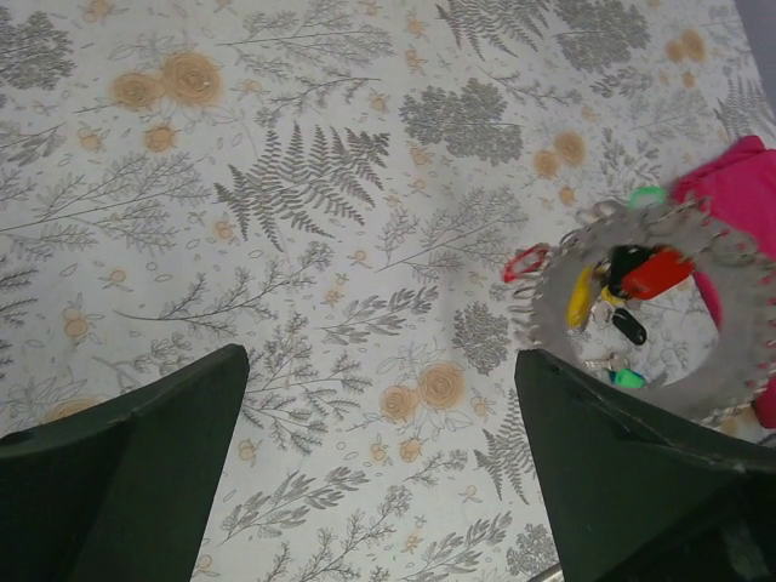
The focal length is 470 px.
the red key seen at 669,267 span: 1.6 inches.
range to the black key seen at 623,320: 18.7 inches.
